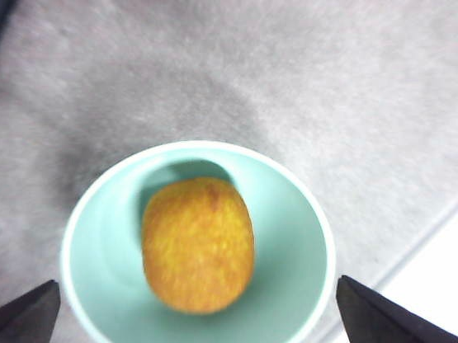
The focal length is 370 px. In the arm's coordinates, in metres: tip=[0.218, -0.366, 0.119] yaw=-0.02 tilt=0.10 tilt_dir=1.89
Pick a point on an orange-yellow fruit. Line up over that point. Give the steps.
Orange-yellow fruit: pixel (198, 244)
Spot straight below the gripper: (206, 231)
Error right in the image ~ -0.004 m
Error up in the image ~ -0.006 m
Image right, in the arm's axes = (cos(yaw), sin(yaw)) = (cos(-0.02), sin(-0.02)) = (1.000, -0.020)
Image up, in the arm's axes = (-sin(yaw), cos(yaw)) = (0.020, 1.000)
Move = error right * image right + error up * image up = -0.004 * (1.000, -0.020) + (-0.006) * (0.020, 1.000) = (-0.004, -0.006) m
Goal = tip + move = (0.218, -0.366) + (-0.004, -0.006) = (0.214, -0.372) m
Length of the move = sqrt((-0.004)**2 + (-0.006)**2) = 0.007 m
Lined up before moving (within 0.02 m)? 0.007 < 0.02, so yes
